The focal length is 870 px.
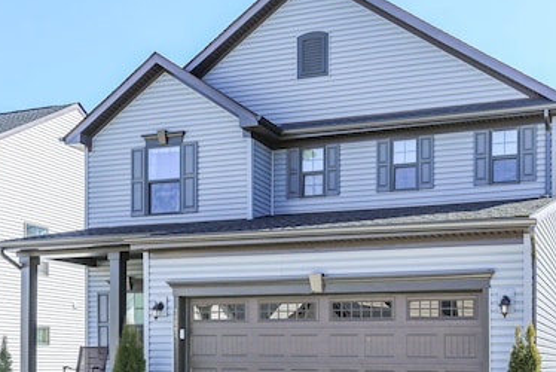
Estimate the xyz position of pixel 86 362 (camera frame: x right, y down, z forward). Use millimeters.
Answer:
(-4276, 3942, 19227)

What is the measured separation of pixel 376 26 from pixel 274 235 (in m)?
5.56

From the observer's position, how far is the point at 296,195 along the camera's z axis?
17.7 meters

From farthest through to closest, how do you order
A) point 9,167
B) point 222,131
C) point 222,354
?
point 9,167
point 222,131
point 222,354

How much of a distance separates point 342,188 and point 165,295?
4.30 metres

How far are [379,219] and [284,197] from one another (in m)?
3.93

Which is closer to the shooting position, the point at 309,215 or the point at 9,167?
the point at 309,215

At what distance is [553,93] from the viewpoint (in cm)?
1573

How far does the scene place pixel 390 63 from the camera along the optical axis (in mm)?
17404

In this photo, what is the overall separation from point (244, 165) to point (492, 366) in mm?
6555

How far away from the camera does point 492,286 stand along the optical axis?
12971mm

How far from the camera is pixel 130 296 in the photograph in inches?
805

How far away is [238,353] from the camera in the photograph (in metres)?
14.7

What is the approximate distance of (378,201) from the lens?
16.9 metres

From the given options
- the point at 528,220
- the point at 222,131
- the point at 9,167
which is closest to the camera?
the point at 528,220

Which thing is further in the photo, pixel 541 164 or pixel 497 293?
pixel 541 164

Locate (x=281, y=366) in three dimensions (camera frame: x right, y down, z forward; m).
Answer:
(0.06, 3.00, 14.33)

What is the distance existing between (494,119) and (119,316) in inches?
308

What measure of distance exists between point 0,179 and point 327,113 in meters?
11.2

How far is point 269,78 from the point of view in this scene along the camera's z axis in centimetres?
1832

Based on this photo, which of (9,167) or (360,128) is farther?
(9,167)

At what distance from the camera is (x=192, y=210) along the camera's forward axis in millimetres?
17578

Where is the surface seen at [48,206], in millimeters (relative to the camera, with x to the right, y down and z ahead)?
(-6985, 610, 26248)
